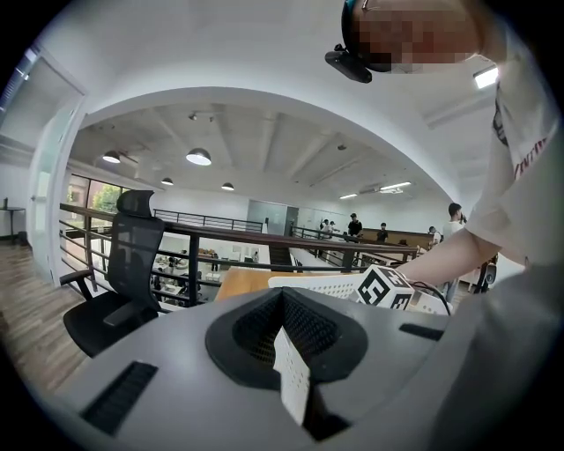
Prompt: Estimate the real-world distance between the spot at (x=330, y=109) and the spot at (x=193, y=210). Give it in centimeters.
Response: Approx. 703.2 cm.

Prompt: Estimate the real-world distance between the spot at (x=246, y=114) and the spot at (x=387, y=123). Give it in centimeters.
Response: Approx. 326.2 cm.

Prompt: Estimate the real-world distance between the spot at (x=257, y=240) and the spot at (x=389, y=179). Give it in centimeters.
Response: Approx. 591.3 cm.

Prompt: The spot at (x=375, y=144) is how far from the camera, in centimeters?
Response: Approx. 119.1 cm.

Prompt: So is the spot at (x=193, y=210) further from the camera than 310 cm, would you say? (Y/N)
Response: Y.

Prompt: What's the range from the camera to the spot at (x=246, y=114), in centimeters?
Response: Approx. 286.5 cm.

